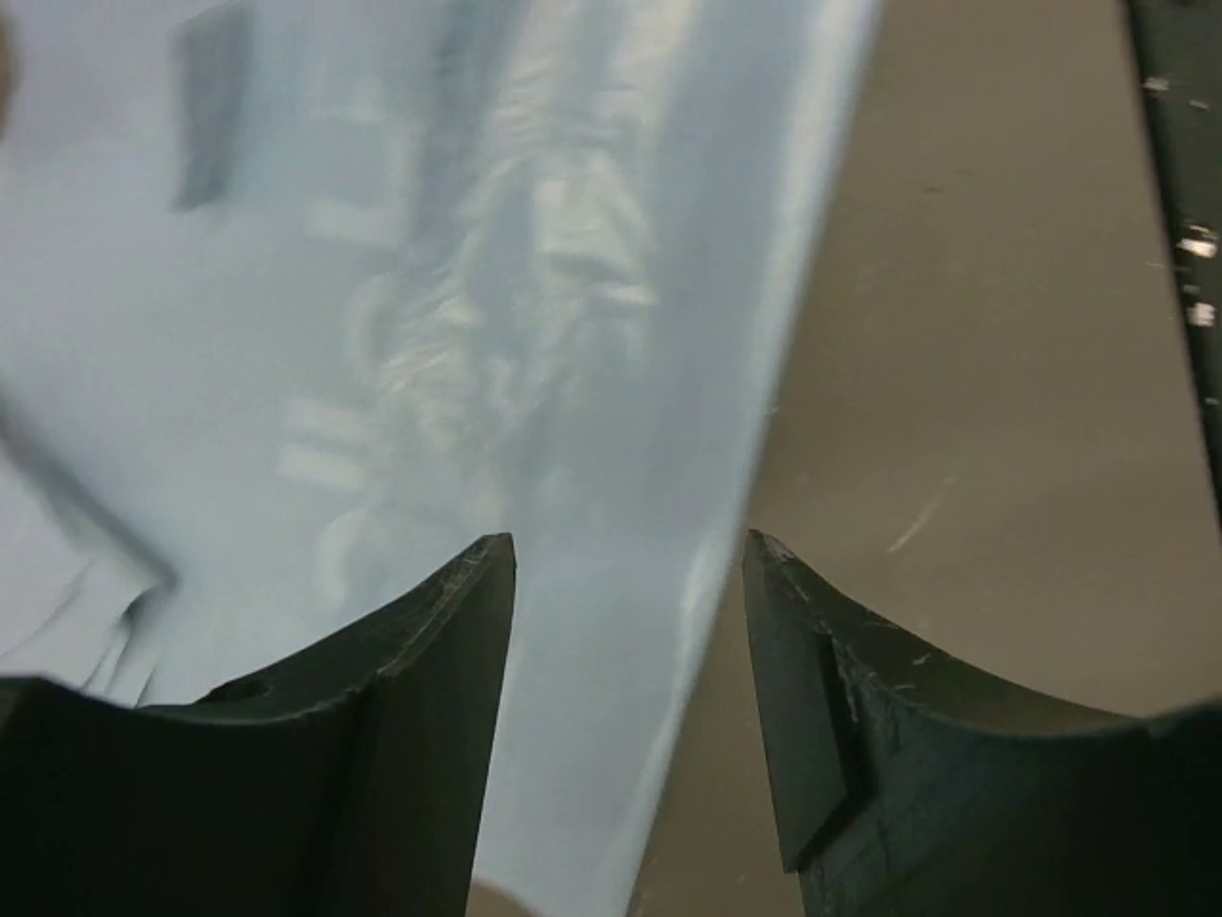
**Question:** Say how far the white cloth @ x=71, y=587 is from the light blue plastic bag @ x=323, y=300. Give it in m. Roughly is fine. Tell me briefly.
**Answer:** Close to 0.16 m.

